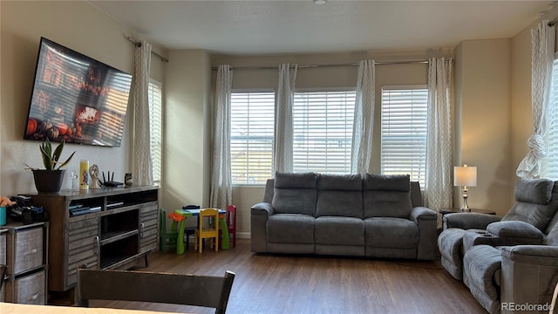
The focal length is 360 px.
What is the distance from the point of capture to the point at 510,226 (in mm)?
3043

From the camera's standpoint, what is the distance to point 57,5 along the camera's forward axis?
323 centimetres

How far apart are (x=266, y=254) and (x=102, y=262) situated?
6.30 ft

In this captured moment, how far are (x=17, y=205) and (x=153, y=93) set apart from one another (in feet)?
8.89

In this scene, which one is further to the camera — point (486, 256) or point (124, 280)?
point (486, 256)

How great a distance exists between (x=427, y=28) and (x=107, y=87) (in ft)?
11.9

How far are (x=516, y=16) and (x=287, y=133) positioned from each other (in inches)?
121

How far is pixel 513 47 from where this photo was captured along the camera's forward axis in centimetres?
450

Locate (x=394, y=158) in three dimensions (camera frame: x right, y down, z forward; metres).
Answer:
(1.65, 0.02, 5.19)

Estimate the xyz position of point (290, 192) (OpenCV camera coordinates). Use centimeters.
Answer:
(16, 47, 487)

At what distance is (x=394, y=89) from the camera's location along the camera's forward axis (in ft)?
17.0

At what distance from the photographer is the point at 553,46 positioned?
3648mm

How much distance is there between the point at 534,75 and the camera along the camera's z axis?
3.81m

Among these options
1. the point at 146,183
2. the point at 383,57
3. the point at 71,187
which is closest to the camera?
the point at 71,187

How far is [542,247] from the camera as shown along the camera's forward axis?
2.40m

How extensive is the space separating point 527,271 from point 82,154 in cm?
381

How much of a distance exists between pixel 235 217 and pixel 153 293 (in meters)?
4.11

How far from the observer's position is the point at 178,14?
154 inches

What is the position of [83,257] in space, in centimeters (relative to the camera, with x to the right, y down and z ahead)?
(-154, 79, 286)

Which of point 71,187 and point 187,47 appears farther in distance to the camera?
point 187,47

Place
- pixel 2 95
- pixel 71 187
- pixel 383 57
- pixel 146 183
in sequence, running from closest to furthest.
pixel 2 95 < pixel 71 187 < pixel 146 183 < pixel 383 57

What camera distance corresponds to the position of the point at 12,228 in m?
2.34

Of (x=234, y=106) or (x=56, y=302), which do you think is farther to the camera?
(x=234, y=106)
